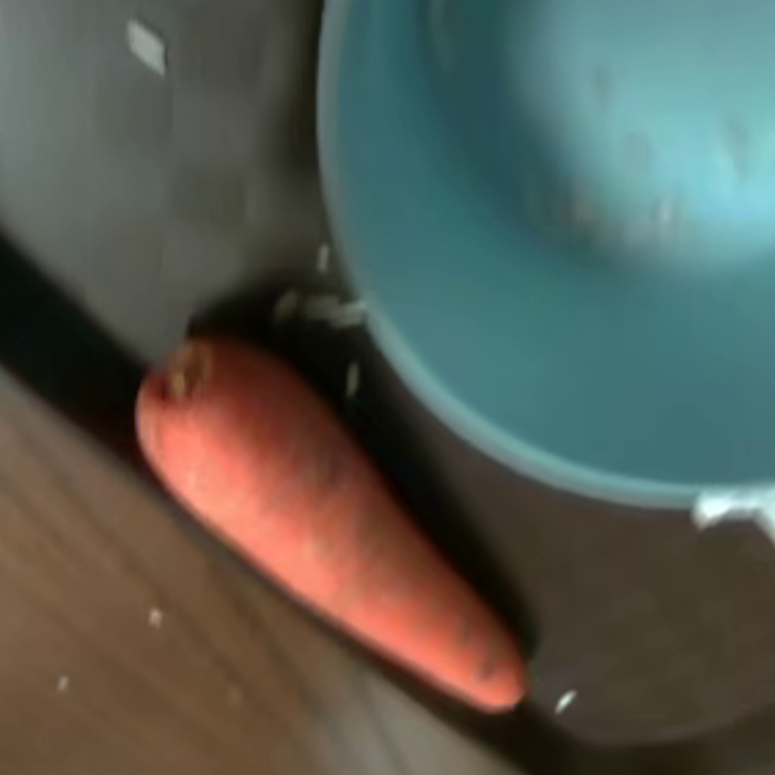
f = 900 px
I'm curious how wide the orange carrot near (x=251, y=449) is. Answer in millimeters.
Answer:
approximately 26 mm
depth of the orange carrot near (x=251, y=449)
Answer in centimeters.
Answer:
approximately 14.5 cm
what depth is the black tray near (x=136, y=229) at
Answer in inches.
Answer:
approximately 5.8 in
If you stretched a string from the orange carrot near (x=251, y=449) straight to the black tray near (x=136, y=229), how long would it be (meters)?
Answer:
approximately 0.041 m
